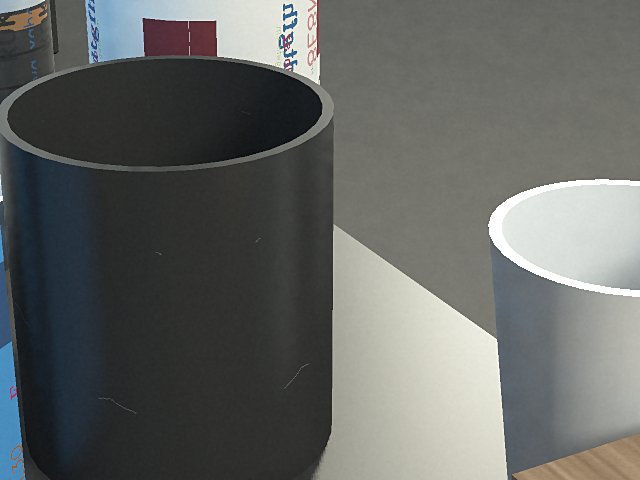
Q1. Which is further off, the point at (173, 47) or the mug located at (171, 268)?
A1. point at (173, 47)

Q2. distance camera the point at (52, 435)
(in m) Digits only.
A2. 0.391

Q3. depth of the point at (11, 2) relative to the point at (513, 300), how much more
(in m) Digits only.
A3. 0.210

Q4. Compared with the point at (566, 139), is the point at (11, 447) closer to the camera?
A4. Yes

Q5. What's the 3D distance the point at (11, 447) to the mug located at (171, 268), in m? Digits only.
A5. 0.072

Q6. At what distance from the camera does the point at (182, 327) appear, in m? Digits only.
A6. 0.364

